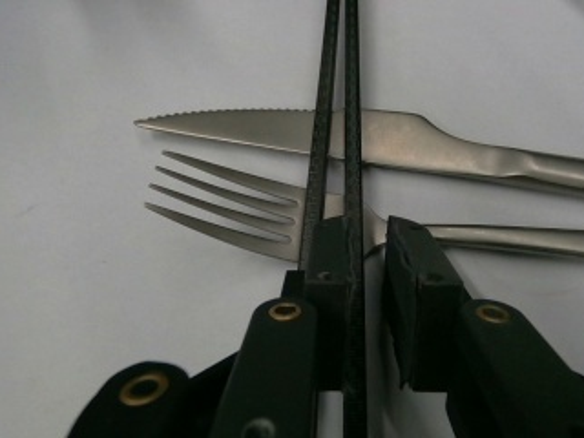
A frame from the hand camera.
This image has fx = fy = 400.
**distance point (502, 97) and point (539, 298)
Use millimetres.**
Straight line: 67 millimetres.

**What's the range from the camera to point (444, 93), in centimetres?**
That's 13.0 centimetres.

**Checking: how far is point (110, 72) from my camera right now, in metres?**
Maybe 0.166 metres.

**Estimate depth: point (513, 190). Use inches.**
Somewhere near 4.4 inches.

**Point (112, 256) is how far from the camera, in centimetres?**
It's roughly 13.1 centimetres from the lens.

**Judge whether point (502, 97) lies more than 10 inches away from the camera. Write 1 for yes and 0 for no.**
0

